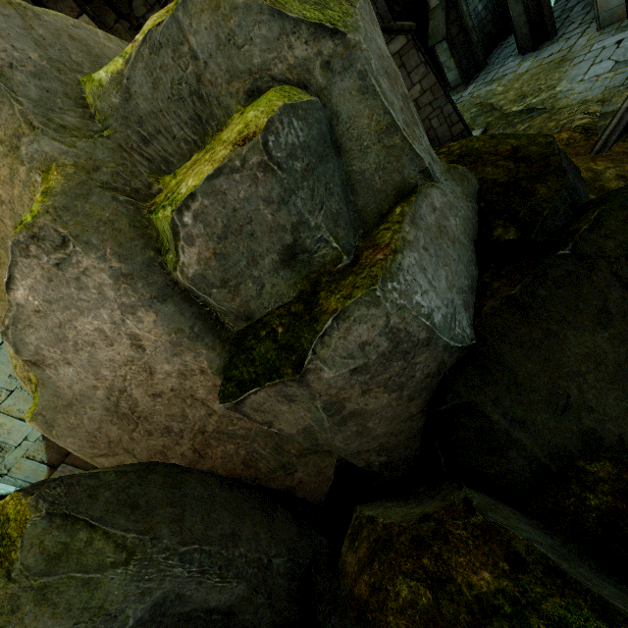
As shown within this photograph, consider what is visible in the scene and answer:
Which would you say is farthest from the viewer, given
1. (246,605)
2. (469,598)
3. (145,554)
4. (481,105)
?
(481,105)

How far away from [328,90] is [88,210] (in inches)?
96.9

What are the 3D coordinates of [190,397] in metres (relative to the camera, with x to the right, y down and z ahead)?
(-1.32, 0.90, 3.37)

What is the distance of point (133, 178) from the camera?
121 inches

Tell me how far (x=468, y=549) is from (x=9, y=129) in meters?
5.12

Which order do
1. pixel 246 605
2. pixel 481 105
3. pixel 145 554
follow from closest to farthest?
1. pixel 145 554
2. pixel 246 605
3. pixel 481 105

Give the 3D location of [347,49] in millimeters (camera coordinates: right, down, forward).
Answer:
(316, -2472, 2936)

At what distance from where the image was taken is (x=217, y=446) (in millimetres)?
3697

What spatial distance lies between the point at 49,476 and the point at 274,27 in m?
7.77

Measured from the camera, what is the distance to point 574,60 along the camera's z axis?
1088 centimetres

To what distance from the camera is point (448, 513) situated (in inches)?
105

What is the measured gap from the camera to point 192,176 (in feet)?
8.95

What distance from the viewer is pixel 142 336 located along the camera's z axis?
9.87ft

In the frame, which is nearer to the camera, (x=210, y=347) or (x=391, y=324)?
(x=391, y=324)

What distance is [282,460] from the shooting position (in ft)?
12.5

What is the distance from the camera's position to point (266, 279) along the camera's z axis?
9.48ft

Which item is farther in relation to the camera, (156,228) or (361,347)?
(156,228)

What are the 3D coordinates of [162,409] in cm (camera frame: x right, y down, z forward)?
(-165, 104, 341)

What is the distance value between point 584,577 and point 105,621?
3283 mm

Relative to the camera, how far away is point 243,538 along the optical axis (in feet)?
9.96

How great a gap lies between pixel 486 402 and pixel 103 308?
3.70 meters

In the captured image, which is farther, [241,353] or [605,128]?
[605,128]

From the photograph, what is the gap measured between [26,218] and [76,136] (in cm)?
93
